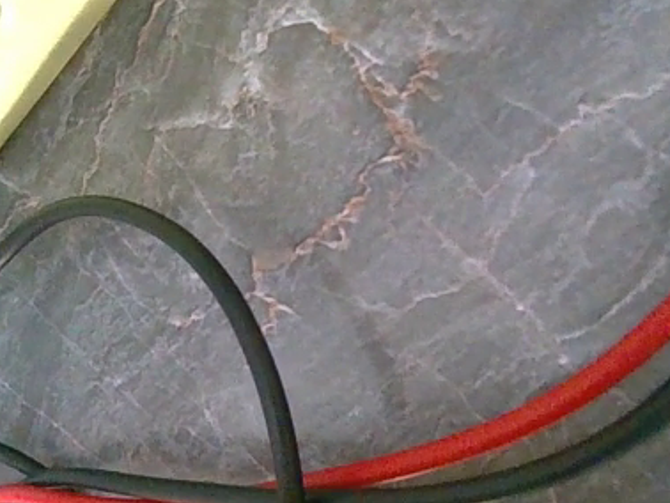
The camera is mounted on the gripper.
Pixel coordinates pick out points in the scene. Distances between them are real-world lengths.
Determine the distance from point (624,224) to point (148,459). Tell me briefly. Straight-line distance, point (624,224) to point (148,459): 3.3 in.
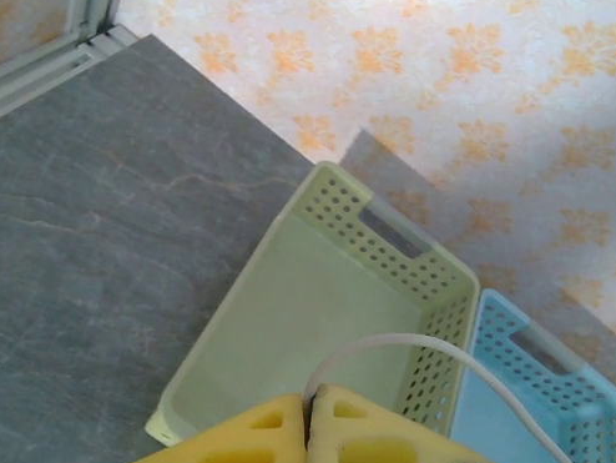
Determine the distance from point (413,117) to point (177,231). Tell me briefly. Straight-line distance, point (413,117) to point (177,231): 10.5 in.
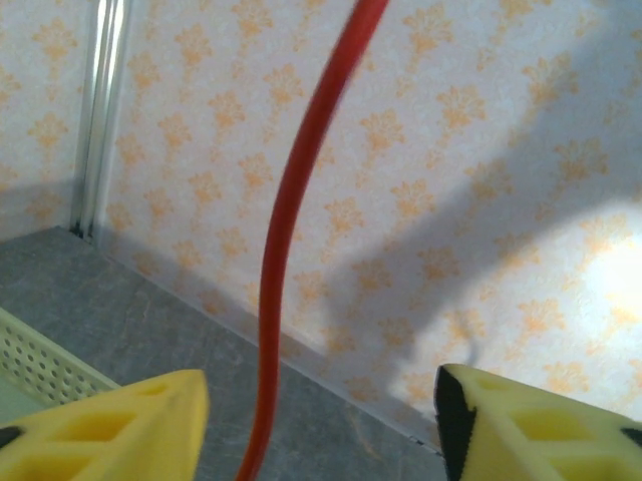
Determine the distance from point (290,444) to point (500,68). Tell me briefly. Straight-line distance, point (290,444) to point (500,68): 19.3 in.
